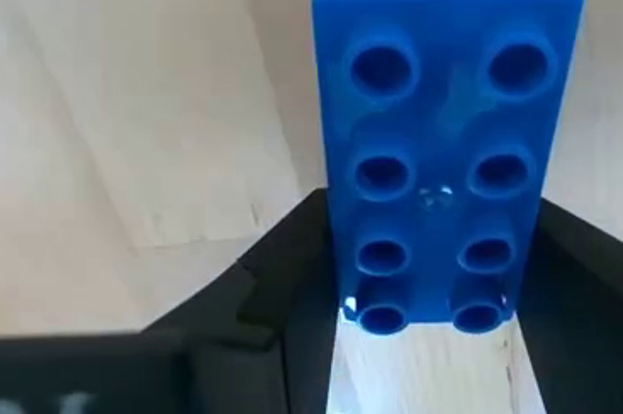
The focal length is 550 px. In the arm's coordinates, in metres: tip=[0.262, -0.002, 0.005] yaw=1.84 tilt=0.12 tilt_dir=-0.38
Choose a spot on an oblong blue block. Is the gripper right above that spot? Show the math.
Oblong blue block: pixel (443, 114)
Spot straight below the gripper: (419, 223)
Offset right in the picture ≈ 0.001 m
Offset up in the picture ≈ 0.035 m
Picture right, in the arm's axes = (cos(yaw), sin(yaw)) = (cos(1.84), sin(1.84)) = (-0.266, 0.964)
Picture up, in the arm's axes = (-sin(yaw), cos(yaw)) = (-0.964, -0.266)
Move = offset right * picture right + offset up * picture up = 0.001 * (-0.266, 0.964) + 0.035 * (-0.964, -0.266) = (-0.034, -0.008) m
Target = tip + move = (0.262, -0.002) + (-0.034, -0.008) = (0.228, -0.010) m
Distance to move = sqrt((-0.034)^2 + (-0.008)^2) = 0.035 m
Lined up (within 0.02 m)? 0.035 >= 0.02, so no
